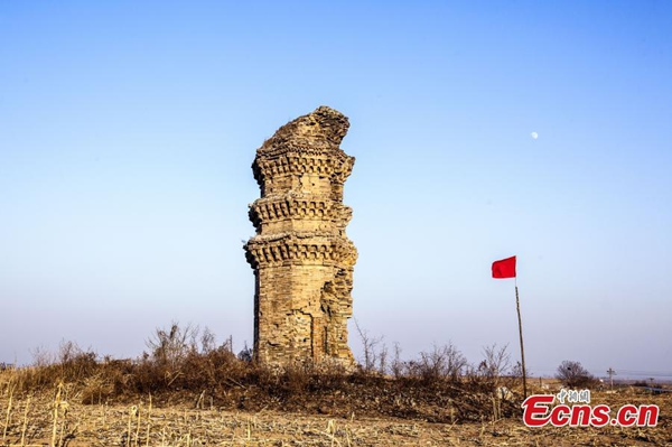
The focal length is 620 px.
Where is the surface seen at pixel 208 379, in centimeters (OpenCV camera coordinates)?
(-321, 393, 1560)

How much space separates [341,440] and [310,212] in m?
12.0

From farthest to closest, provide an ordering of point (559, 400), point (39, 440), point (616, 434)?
point (559, 400)
point (616, 434)
point (39, 440)

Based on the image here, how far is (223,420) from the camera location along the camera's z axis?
11109mm

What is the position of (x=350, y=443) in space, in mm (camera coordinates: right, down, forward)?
(188, 2951, 8305)

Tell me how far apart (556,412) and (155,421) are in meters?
8.04

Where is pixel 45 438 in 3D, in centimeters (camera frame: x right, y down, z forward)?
(-404, 299, 859)

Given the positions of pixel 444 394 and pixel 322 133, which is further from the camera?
pixel 322 133

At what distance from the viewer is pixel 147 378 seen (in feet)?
51.1

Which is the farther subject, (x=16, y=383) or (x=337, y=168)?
(x=337, y=168)

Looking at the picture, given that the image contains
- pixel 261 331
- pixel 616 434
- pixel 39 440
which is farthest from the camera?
pixel 261 331

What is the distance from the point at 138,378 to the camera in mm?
15562

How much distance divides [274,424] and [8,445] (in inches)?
175

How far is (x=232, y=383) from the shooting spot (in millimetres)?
15609

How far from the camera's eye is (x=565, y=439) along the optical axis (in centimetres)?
1002

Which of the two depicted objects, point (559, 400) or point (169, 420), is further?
point (559, 400)

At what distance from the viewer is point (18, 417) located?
10.5m

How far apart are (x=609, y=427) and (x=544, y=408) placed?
73.4 inches

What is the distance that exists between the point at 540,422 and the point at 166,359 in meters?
10.1

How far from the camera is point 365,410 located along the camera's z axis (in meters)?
13.7

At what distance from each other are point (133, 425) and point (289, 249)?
10410 mm

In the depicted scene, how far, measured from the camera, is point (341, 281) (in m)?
20.7

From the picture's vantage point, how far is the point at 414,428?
10.8 meters
